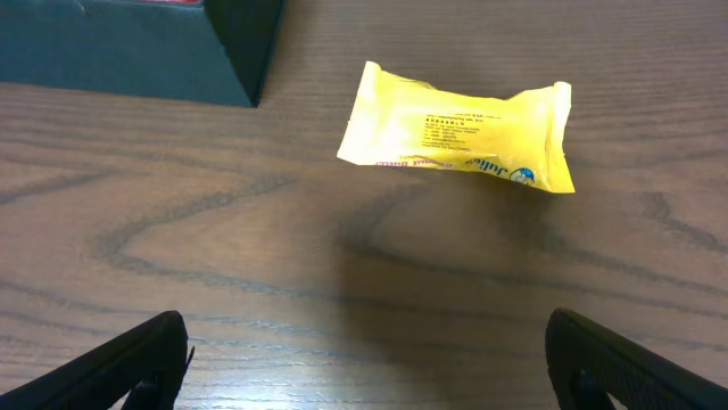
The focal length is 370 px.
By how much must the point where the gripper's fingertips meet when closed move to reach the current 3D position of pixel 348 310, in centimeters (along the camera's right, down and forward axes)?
(-0.6, 2.1, 9.9)

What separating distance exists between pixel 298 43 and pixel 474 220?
16.6 centimetres

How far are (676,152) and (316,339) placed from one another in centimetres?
23.8

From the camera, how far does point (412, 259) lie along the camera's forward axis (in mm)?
202

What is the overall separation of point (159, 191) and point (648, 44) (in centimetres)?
33.1

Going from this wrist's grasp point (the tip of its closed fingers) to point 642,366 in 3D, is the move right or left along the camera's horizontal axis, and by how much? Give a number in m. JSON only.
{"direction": "right", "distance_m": 0.049}

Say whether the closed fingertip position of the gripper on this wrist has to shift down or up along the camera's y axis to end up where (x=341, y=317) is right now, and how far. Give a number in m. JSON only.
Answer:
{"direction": "down", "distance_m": 0.024}

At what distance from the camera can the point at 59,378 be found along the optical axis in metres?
0.065

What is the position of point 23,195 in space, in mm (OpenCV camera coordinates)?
(-202, -5, 219)

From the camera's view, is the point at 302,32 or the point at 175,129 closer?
the point at 175,129

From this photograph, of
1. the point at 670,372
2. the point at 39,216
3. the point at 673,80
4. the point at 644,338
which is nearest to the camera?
the point at 670,372

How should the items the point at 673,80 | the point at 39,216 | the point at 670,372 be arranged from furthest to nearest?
the point at 673,80
the point at 39,216
the point at 670,372

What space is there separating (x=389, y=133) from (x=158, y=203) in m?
0.141

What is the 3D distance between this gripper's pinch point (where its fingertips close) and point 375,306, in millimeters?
101

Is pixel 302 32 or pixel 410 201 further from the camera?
pixel 302 32

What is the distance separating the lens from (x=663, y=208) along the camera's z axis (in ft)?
0.684

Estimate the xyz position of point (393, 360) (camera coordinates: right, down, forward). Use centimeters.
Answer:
(1.6, 7.9, 18.5)

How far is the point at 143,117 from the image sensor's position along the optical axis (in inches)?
9.24

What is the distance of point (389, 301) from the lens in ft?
0.640

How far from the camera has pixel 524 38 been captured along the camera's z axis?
25.0 cm

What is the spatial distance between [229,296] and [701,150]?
28.8 centimetres

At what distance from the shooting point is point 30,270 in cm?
20.4

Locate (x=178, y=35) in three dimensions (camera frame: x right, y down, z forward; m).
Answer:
(-0.089, -0.082, 0.178)

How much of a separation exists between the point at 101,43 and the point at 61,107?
0.080 m

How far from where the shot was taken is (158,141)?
0.229 meters

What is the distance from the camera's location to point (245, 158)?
22.4cm

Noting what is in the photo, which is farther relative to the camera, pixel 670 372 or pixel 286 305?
pixel 286 305
